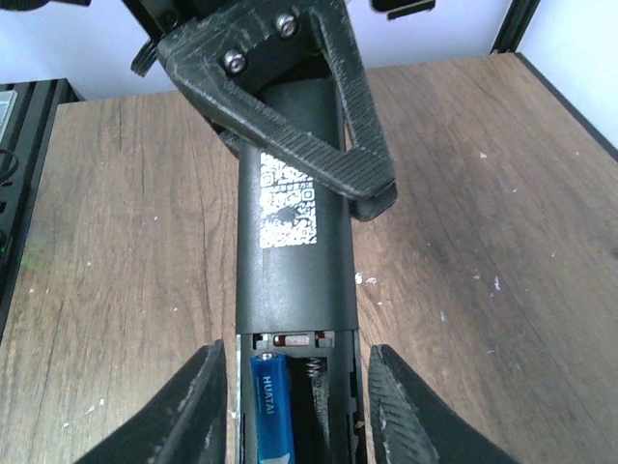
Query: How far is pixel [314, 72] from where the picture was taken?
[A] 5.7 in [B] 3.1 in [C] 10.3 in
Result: A
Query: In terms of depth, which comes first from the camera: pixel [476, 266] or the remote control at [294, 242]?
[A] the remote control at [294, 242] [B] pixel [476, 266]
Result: A
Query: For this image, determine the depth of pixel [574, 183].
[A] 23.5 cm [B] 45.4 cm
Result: B
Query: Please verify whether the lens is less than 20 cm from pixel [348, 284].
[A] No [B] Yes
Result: B
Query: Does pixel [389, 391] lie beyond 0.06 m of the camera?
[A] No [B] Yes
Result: B
